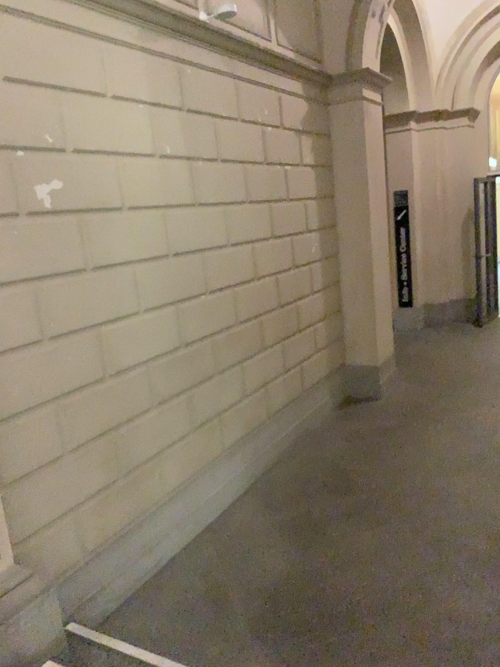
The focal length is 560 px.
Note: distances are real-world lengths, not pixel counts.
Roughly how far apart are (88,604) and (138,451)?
0.79 meters

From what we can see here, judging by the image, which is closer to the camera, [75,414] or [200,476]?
[75,414]

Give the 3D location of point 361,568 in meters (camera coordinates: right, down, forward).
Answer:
(0.61, 1.29, 3.05)

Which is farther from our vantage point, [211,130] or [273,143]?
[273,143]

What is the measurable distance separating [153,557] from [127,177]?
2.15m

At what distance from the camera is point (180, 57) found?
11.0 ft

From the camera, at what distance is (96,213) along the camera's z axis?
9.14 ft

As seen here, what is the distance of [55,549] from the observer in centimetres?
261

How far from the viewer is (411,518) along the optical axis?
346 centimetres

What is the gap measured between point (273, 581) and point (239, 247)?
2194 millimetres

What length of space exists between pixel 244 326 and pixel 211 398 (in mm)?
653

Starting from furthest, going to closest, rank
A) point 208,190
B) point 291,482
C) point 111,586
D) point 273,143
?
point 273,143
point 291,482
point 208,190
point 111,586

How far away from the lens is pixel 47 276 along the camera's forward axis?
2537mm

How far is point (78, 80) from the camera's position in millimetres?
2668

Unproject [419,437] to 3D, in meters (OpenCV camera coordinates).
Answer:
(1.40, 0.88, 4.64)

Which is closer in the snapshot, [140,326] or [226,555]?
[140,326]

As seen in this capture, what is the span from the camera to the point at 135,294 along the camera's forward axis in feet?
10.00

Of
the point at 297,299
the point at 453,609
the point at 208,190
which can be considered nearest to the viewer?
the point at 453,609

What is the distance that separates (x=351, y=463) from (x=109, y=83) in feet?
10.1

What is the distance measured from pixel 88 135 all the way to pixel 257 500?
2575 millimetres

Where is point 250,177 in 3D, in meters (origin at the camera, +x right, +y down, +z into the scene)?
(-0.01, -1.14, 4.11)

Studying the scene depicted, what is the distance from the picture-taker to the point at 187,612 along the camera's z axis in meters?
2.83

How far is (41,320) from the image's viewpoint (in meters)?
2.52
